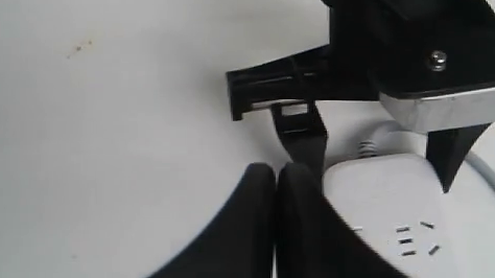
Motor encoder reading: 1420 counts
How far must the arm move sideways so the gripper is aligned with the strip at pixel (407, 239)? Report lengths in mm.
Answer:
right: 75
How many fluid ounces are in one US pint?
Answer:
16 US fluid ounces
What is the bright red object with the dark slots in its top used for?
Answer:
The object with dark slots is white, not red, and it looks like a power strip.
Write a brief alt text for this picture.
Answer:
Black robot gripper above a white slotted object
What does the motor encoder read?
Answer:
The motor encoder reads 1420 counts.
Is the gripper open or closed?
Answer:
It isn't clear from this view whether the gripper is open or closed.
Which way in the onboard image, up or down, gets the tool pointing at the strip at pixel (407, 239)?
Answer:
down
